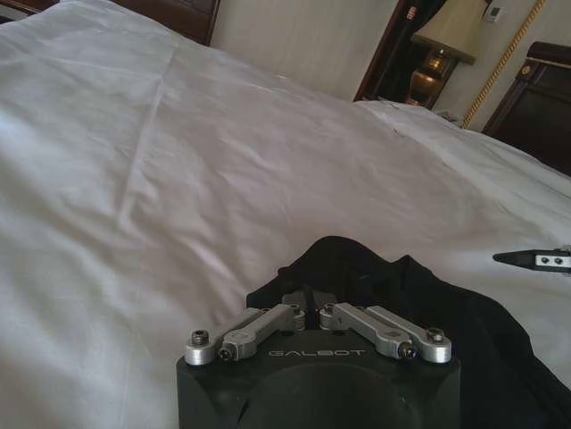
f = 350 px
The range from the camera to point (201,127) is 0.510 m.
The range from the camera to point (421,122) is 1.308 m.
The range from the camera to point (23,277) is 0.197 m.
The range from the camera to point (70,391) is 0.160 m.
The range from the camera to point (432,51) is 2.308 m.
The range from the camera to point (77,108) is 0.406 m.
